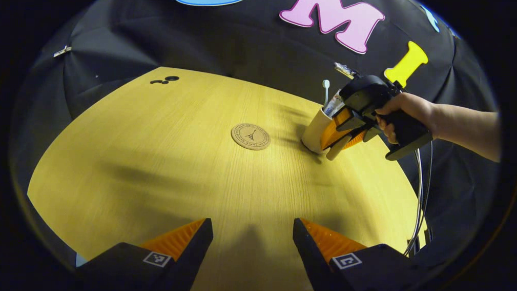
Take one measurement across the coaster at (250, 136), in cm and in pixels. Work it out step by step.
True size ≈ 9.0 cm
Edges: (232, 130), (269, 143)
Size in the image = √((269 − 232)² + (143 − 130)²) = 39 px
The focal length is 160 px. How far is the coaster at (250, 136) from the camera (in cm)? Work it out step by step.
Distance = focal length × true size / size in the image = 160 × 9.0 / 39 = 36.9 cm
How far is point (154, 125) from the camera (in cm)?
29.8
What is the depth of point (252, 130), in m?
0.378
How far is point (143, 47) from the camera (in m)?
0.418
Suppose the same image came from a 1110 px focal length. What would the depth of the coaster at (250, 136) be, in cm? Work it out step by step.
Distance = focal length × true size / size in the image = 1110 × 9.0 / 39 = 256.2 cm
